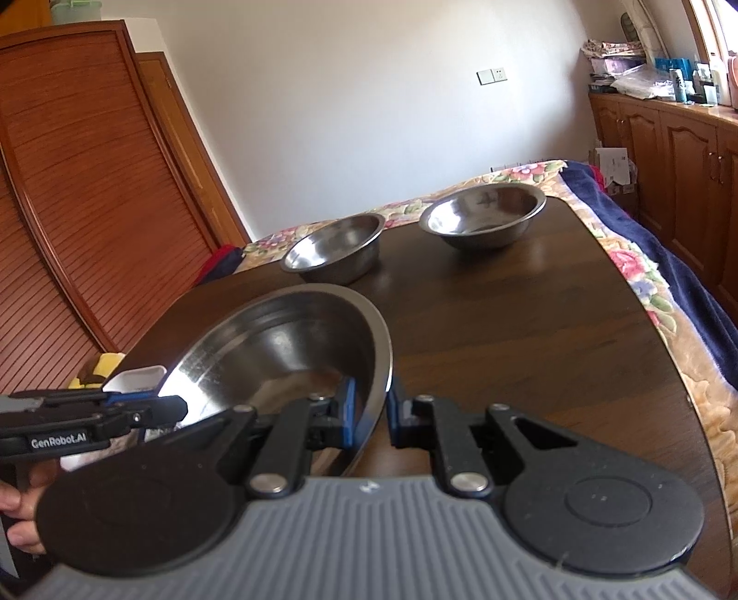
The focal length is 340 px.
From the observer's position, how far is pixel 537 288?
0.24 meters

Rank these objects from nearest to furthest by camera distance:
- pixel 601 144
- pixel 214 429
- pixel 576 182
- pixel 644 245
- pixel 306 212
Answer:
1. pixel 214 429
2. pixel 644 245
3. pixel 576 182
4. pixel 601 144
5. pixel 306 212

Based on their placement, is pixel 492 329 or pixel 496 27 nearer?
pixel 492 329

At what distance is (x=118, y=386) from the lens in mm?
317

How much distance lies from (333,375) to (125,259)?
1.15m

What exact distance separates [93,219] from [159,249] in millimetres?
314

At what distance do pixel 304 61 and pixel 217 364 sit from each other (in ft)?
7.10

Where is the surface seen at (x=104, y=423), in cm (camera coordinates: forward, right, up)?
(13.7, -14.8, -6.6)

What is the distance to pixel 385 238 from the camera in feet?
1.43

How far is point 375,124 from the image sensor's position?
1874 mm

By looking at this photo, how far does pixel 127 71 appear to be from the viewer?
902 mm

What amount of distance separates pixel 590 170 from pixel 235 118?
2144 mm

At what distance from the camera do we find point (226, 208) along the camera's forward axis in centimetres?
224.0

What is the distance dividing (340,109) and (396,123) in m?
0.36

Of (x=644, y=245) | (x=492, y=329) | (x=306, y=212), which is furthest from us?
(x=306, y=212)

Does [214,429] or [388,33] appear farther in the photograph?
[388,33]

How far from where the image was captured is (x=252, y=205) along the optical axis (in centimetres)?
235.0

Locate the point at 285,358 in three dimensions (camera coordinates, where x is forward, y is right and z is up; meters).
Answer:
(0.198, -0.053, -0.032)

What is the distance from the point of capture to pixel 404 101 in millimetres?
1759

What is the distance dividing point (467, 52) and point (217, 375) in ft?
6.81

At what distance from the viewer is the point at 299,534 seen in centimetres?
4.6

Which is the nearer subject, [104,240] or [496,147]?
[104,240]

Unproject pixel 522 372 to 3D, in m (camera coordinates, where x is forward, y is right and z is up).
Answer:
(0.189, 0.090, -0.041)
